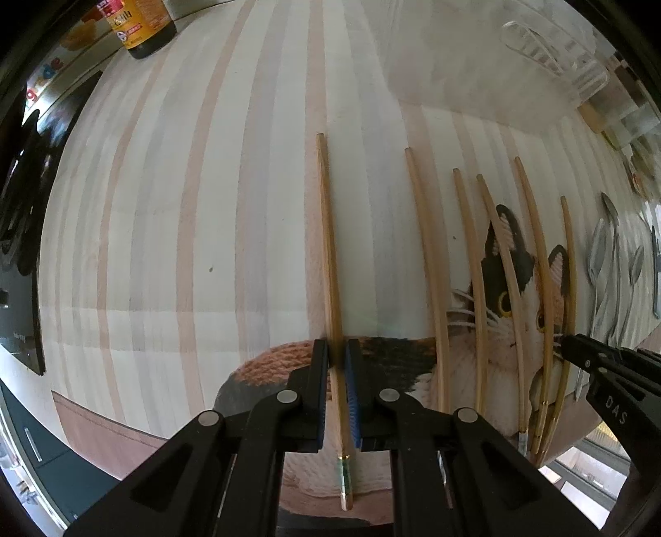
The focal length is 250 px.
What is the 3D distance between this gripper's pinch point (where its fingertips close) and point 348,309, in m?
0.022

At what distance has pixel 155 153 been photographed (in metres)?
0.133

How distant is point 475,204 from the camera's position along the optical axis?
0.139 metres

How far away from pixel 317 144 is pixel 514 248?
0.474 feet

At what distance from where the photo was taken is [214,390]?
132 mm

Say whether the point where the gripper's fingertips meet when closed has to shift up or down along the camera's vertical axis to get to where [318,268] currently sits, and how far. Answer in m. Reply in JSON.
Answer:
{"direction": "up", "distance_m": 0.042}

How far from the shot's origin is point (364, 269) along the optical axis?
135mm

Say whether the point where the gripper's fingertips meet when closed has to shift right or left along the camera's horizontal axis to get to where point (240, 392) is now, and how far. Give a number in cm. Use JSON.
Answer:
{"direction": "left", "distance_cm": 5.4}

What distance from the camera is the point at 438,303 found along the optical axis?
0.434ft

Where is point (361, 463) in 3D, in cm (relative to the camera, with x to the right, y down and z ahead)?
(1.9, 11.8, 13.3)

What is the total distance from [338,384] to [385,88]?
0.640ft

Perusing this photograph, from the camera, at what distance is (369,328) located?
0.134 meters

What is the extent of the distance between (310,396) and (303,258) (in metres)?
0.076

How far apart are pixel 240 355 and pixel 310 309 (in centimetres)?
4.9

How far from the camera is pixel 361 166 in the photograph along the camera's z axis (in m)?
0.137

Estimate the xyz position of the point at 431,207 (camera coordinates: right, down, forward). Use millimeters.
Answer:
(58, -44, 137)

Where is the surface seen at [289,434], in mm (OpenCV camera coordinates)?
(-12, 44, 62)

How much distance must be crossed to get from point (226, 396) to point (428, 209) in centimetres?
16.3

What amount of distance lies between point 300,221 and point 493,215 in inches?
4.77

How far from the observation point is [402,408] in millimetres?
69

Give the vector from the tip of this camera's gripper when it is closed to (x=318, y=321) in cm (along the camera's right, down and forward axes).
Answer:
(-0.7, -1.3, 0.4)

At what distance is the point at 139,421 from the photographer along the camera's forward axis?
5.07 inches
